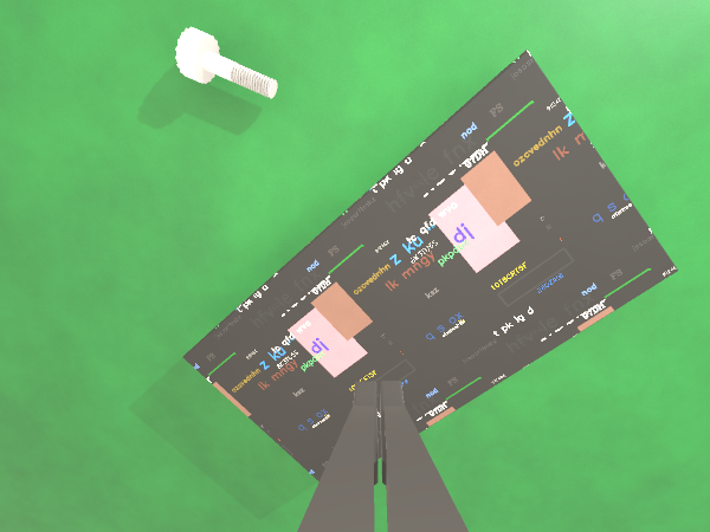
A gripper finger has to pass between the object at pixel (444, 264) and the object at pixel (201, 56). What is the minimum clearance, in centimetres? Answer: 7.1 cm
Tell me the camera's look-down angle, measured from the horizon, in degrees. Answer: 72°
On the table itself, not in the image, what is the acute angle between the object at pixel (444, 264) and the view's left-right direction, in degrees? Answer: 42°
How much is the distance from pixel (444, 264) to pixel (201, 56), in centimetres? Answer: 16.5 cm
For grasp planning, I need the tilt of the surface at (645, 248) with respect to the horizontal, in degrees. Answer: 0°
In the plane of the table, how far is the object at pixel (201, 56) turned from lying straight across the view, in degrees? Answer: 22°
